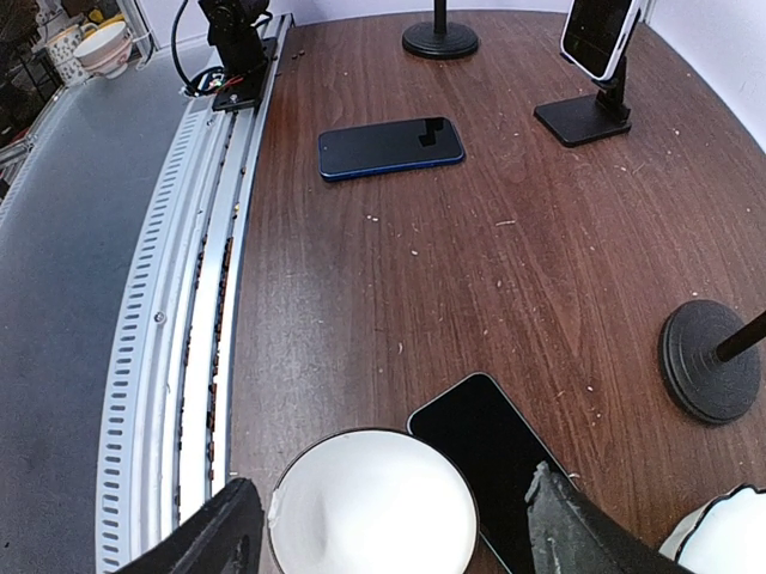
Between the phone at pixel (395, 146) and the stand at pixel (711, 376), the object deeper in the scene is the phone.
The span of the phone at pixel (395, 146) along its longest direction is 14.5 cm.
